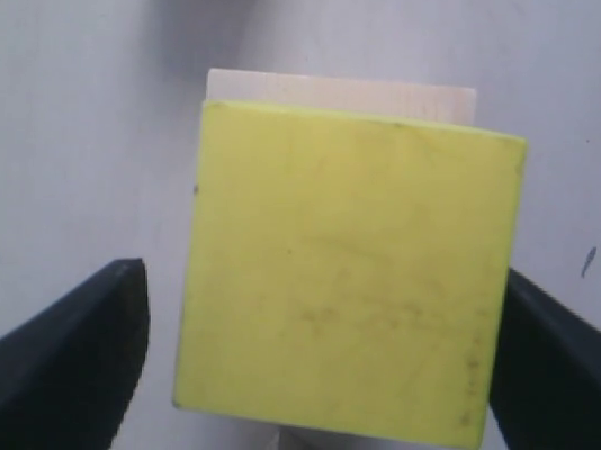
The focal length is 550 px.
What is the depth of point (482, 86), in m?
0.235
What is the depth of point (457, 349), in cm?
10.4
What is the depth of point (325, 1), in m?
0.234
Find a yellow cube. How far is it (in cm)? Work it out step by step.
Location: (347, 270)
Opposite edges: (192, 233), (506, 275)
Size in pixels = √((506 − 192)² + (275 − 233)²) = 317 px
Real size ≈ 5.9 cm
Depth = focal length × real size / size in pixels = 550 × 5.9 / 317 = 10.2 cm
